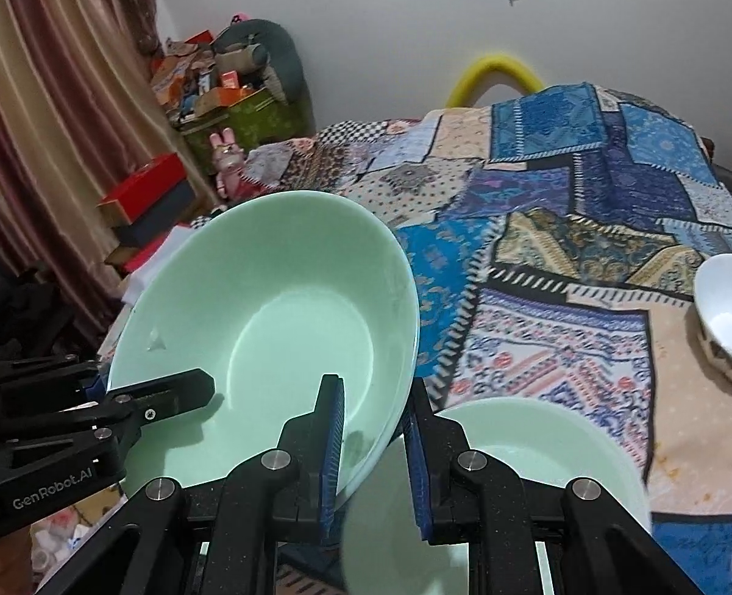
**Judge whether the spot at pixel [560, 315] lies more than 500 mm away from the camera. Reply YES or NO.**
NO

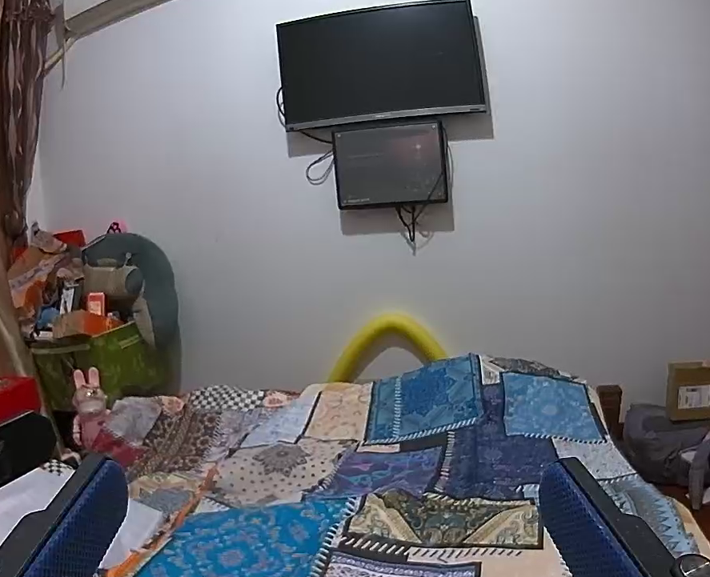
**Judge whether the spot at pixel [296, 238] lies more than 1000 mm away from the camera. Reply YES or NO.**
YES

